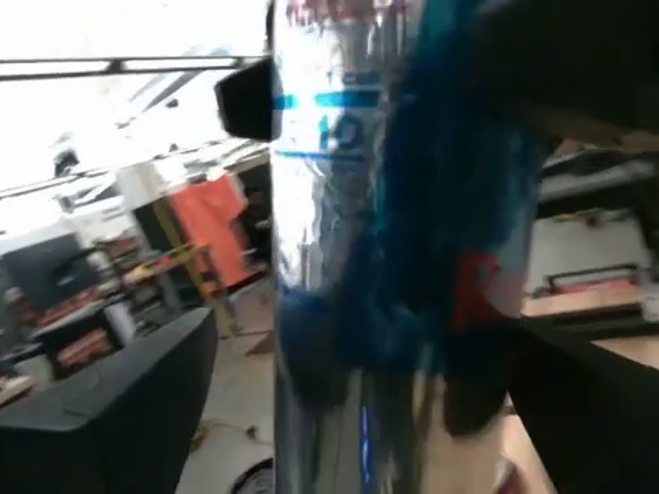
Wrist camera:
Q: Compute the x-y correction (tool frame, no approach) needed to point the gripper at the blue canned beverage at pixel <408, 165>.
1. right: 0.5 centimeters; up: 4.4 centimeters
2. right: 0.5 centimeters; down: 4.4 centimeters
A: 1. right: 0.5 centimeters; up: 4.4 centimeters
